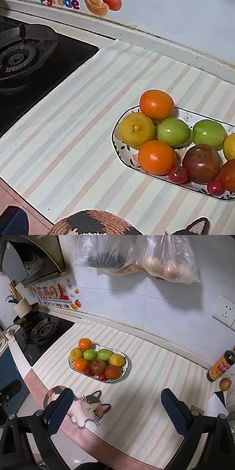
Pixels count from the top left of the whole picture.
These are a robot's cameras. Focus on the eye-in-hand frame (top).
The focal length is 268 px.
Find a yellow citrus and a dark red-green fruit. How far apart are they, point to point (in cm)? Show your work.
Yellow citrus: pixel (135, 130), depth ≈ 44.3 cm
Dark red-green fruit: pixel (202, 163), depth ≈ 41.0 cm
Gap across the image ≈ 11.8 cm
Depth gap = 44.3 - 41.0 = 3.3 cm
Distance = √(gap across the image² + depth gap²) = √(11.8² + 3.3²) = 12.3 cm
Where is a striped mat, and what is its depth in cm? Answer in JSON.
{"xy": [69, 139], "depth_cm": 51.5}
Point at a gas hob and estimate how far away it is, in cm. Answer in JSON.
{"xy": [4, 78], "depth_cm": 55.5}
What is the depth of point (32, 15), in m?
0.840
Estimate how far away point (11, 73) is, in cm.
60.5
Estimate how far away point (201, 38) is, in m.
0.577
